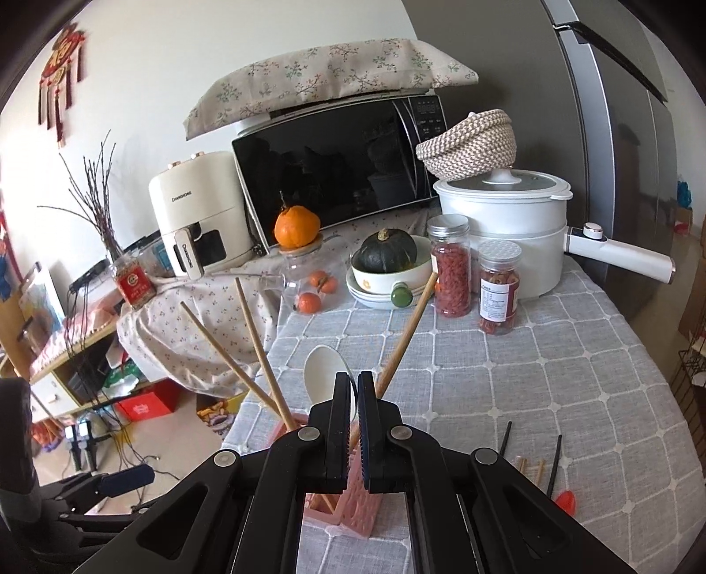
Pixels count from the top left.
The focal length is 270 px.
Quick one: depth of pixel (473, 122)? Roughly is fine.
29 centimetres

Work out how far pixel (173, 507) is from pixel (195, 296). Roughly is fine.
61 centimetres

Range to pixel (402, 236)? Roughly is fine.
44 centimetres

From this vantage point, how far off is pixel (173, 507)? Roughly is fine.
4 centimetres

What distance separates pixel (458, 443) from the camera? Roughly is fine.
24 centimetres

